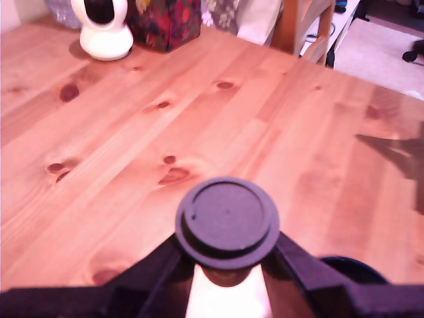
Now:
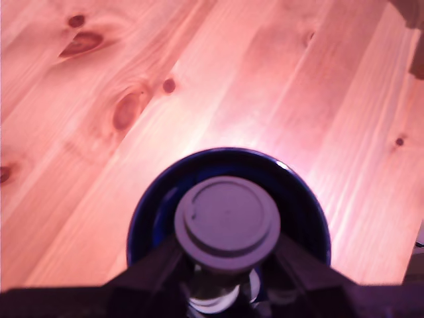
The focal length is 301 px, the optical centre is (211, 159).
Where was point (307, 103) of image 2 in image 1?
[347, 228]
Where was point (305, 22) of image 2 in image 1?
[333, 170]
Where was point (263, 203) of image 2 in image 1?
moved
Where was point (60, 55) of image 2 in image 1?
[158, 183]
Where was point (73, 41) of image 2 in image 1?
[167, 173]
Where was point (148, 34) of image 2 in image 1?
[222, 172]
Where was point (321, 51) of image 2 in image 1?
[349, 191]
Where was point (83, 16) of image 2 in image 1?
[174, 156]
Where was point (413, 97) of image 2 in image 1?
[421, 228]
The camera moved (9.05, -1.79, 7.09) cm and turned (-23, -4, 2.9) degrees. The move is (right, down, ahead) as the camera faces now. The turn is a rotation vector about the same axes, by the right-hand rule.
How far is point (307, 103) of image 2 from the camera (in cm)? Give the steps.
In image 1: (347, 228)
Lens distortion: small
With the camera's turn undone = (347, 228) rotated by (23, 4, -2.9) degrees = (373, 98)
Parallax in x = 373 − 307 = 66 px
Pixels from centre = 373 − 211 = 162 px
Depth = (focal length × move right − pixels from centre × move ahead) / parallax = (301 × 9.05 − 162 × 7.09) / 66 = (2724.05 − 1148.58) / 66 = 1575.47 / 66 = 23.9 cm
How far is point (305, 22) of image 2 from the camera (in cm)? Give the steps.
In image 1: (333, 170)
Lens distortion: small
With the camera's turn undone = (333, 170) rotated by (23, 4, -2.9) degrees = (366, 34)
Parallax in x = 366 − 305 = 61 px
Pixels from centre = 366 − 211 = 155 px
Depth = (focal length × move right − pixels from centre × move ahead) / parallax = (301 × 9.05 − 155 × 7.09) / 61 = (2724.05 − 1098.95) / 61 = 1625.1 / 61 = 26.6 cm
